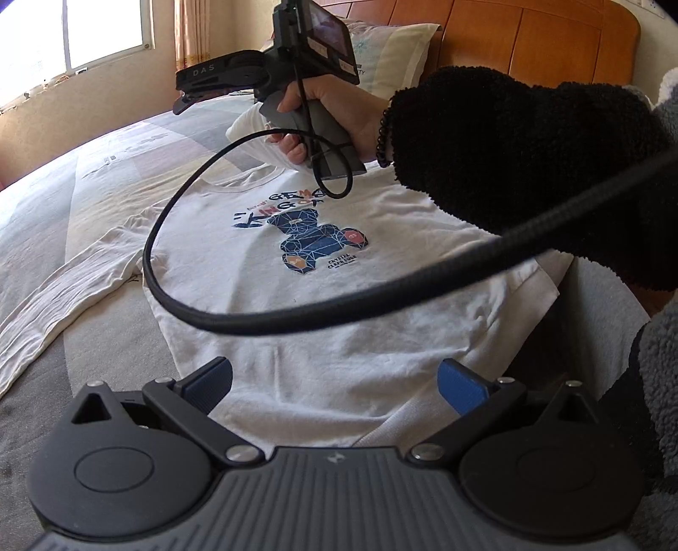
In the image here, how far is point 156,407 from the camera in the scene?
74mm

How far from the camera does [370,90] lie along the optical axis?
0.882 metres

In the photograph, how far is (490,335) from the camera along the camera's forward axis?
0.271 meters

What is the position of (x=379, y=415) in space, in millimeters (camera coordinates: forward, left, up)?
(220, -32, -96)

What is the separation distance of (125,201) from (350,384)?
52.6 centimetres

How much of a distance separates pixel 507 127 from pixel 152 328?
33.9cm

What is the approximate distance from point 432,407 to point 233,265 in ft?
0.815

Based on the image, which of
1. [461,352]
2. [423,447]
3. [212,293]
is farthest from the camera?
[212,293]

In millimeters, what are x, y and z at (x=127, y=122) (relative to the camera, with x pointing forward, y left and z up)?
(1795, 1594, 1257)

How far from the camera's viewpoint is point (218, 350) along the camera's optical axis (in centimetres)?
25.7

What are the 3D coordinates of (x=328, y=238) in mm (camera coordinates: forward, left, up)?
(381, 9, 57)

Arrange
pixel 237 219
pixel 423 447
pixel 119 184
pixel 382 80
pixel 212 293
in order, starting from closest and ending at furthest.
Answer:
pixel 423 447
pixel 212 293
pixel 237 219
pixel 119 184
pixel 382 80

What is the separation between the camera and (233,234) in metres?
0.387

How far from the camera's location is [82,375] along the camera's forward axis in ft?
0.734

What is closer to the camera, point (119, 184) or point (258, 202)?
point (258, 202)

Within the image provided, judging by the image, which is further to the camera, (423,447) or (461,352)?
(461,352)

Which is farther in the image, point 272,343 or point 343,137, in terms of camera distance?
point 272,343

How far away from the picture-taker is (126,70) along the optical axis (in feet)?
5.107

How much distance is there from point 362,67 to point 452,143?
918mm

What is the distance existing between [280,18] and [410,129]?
0.131 m

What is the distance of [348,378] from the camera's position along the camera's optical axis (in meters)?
0.239

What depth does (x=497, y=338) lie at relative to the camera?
0.271m

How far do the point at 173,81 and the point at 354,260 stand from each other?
8.335 feet
